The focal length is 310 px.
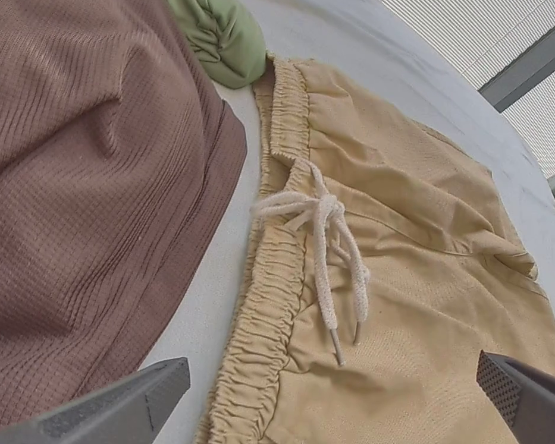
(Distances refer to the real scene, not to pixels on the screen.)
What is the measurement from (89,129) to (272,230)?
4.43 inches

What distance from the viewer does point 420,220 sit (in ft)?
0.830

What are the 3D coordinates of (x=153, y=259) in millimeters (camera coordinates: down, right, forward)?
(18, -61, 147)

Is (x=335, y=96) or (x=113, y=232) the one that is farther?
(x=335, y=96)

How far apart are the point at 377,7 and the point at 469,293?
0.887m

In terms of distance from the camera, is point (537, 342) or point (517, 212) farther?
point (517, 212)

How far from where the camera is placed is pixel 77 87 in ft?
0.376

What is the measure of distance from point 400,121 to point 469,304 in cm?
20.8

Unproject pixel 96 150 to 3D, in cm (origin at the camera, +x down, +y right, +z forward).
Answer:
(-3.2, -8.5, 13.3)

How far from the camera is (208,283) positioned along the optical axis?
16.7 cm

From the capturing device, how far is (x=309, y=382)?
0.152m

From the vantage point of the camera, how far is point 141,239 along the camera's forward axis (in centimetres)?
14.5

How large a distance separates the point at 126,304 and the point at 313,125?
0.576ft

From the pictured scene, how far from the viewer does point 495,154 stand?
644 millimetres

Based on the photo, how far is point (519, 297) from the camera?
1.070ft

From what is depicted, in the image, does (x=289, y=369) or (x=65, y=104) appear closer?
(x=65, y=104)

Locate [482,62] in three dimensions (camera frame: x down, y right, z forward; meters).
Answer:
(-0.741, 0.923, 1.108)

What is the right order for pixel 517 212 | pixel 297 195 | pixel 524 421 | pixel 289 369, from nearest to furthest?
pixel 524 421 < pixel 289 369 < pixel 297 195 < pixel 517 212

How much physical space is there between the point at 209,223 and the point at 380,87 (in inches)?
14.07

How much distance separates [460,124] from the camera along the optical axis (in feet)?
1.835

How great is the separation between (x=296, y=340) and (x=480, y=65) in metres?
1.543

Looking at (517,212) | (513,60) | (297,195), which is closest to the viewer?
(297,195)

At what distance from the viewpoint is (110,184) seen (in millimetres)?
129
